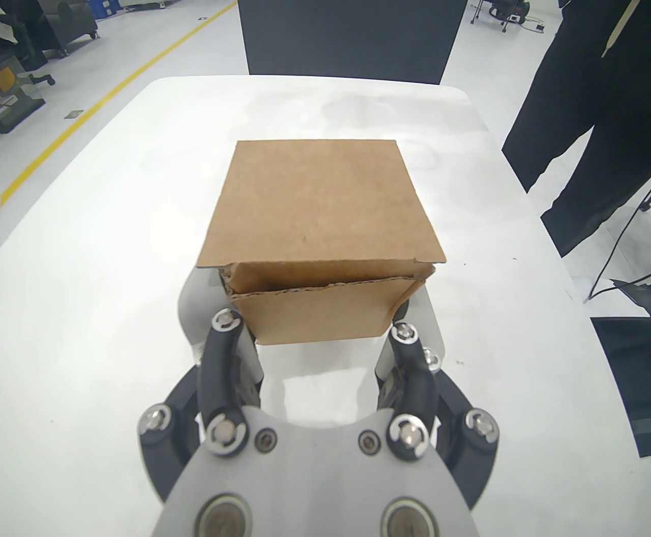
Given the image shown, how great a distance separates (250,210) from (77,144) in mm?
2241

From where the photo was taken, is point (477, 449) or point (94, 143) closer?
point (477, 449)

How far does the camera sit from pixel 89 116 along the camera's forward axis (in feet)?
5.454

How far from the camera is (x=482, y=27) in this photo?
3312mm

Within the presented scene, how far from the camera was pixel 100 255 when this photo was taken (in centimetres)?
23.1

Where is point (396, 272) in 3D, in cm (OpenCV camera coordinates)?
(2.8, 0.0, 8.6)

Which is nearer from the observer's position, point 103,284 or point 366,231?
point 366,231

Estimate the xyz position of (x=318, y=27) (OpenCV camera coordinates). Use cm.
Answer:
(0.3, -82.0, 76.8)

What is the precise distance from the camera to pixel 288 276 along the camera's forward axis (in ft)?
0.283

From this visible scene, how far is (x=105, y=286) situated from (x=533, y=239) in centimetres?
42.1

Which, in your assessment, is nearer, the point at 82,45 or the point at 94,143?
the point at 94,143

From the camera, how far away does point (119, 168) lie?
30.1 centimetres

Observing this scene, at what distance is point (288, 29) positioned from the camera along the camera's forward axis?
2.543ft

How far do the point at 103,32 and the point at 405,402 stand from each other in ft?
17.896

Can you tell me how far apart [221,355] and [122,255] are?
224 mm

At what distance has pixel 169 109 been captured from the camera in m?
0.380

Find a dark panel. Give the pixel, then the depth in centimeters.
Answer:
(351, 35), 78.2 centimeters

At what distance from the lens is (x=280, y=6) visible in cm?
72.3
